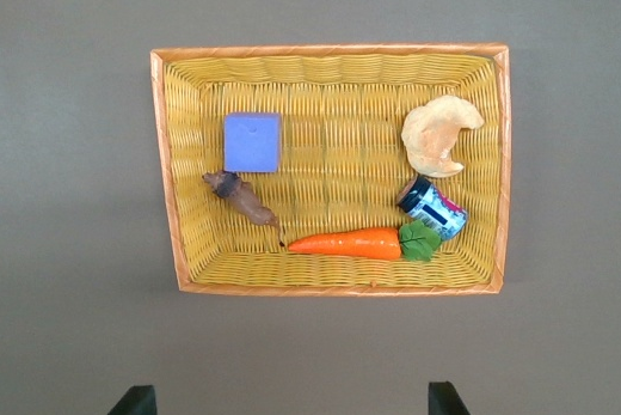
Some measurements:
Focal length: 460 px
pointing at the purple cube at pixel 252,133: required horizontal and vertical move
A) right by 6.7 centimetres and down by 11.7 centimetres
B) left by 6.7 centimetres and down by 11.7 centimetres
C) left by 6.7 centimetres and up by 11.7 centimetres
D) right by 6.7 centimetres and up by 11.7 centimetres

C

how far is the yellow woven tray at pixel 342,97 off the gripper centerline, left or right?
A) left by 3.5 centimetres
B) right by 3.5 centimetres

B

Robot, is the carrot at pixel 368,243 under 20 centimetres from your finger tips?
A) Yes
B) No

B

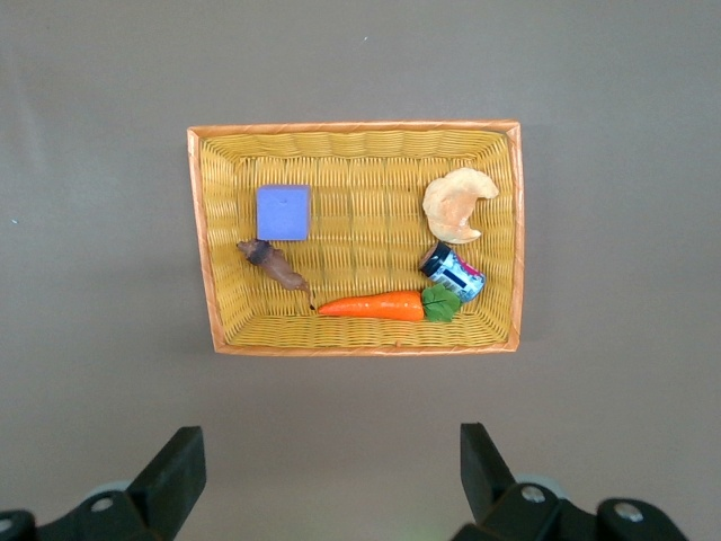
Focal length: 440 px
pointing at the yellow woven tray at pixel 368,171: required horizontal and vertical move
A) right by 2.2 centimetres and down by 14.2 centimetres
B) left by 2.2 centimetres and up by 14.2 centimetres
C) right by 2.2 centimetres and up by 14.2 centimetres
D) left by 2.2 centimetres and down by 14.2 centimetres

C

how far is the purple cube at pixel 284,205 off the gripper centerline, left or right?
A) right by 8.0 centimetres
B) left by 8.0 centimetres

B

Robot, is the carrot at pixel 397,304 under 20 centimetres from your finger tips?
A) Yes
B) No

B

